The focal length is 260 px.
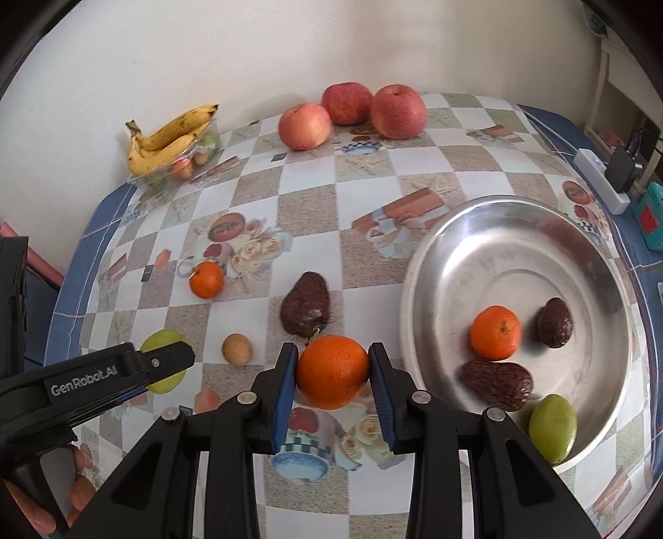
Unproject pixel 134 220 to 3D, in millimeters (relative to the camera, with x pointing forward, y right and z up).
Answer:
(358, -363, 119)

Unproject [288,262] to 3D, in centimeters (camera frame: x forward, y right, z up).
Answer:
(23.7, -3.9, 2.1)

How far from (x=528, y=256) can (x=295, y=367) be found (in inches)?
8.82

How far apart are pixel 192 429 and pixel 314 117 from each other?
1.095ft

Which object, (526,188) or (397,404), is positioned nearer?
(397,404)

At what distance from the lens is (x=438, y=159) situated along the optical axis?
0.825ft

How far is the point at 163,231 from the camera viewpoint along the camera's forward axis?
308 millimetres

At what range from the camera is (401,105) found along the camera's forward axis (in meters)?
0.243

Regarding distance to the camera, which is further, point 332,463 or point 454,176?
point 454,176

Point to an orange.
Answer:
[332, 372]

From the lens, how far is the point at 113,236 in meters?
0.360

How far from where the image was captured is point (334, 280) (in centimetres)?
21.8

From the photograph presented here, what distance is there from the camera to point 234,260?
9.91 inches

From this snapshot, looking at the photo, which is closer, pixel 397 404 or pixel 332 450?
pixel 397 404

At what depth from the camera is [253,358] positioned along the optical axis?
0.661 ft

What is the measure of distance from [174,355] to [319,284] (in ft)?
0.390

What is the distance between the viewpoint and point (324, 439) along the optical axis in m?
0.161

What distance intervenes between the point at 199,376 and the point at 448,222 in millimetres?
253
